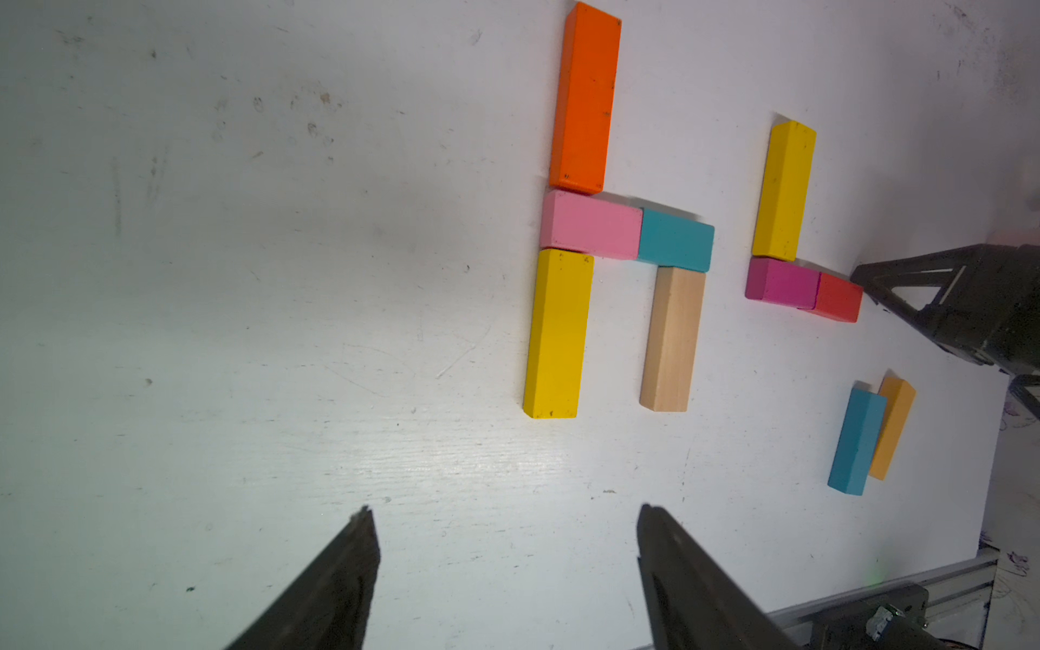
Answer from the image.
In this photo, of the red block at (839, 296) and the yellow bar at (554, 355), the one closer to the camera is the yellow bar.
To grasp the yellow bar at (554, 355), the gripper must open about 1.2 inches.
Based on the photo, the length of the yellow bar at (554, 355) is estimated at 3.5 inches.
